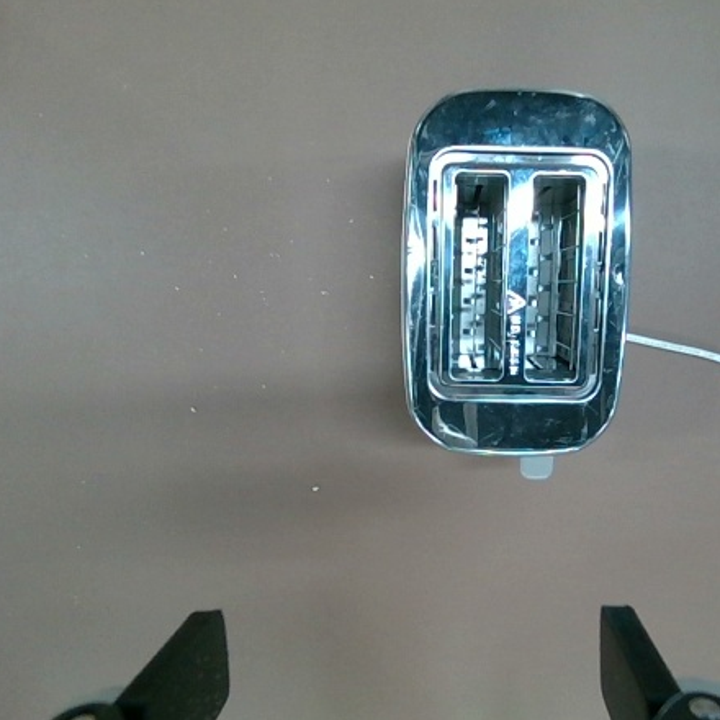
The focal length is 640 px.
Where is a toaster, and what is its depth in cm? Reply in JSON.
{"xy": [517, 272], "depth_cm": 43.0}
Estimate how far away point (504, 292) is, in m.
0.434
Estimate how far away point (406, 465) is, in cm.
63.2
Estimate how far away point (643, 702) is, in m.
0.115
